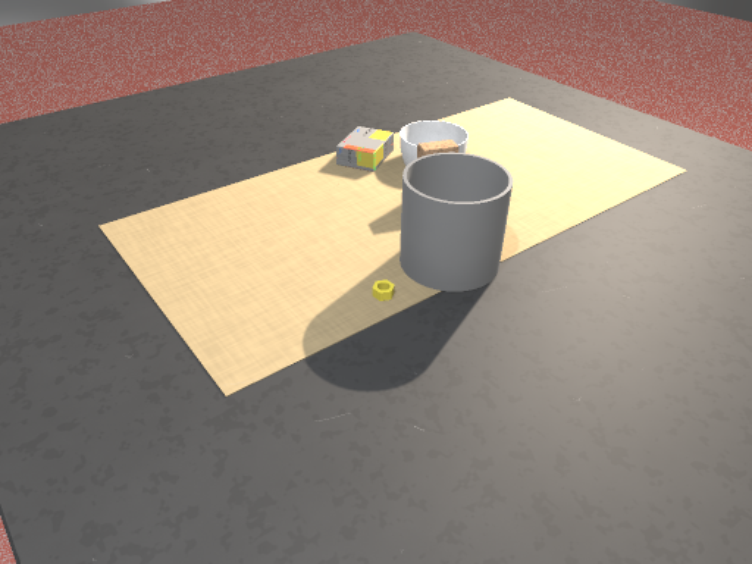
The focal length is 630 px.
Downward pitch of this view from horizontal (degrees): 37
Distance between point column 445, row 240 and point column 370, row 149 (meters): 0.225
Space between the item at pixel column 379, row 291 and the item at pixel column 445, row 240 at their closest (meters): 0.023
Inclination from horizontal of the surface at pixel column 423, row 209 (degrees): 90
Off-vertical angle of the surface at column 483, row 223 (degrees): 0
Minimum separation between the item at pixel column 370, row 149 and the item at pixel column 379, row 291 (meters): 0.203
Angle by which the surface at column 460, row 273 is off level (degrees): 90
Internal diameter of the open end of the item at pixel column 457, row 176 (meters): 0.080
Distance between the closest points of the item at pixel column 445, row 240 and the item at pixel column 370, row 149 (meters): 0.134
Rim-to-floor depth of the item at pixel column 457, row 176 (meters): 0.078
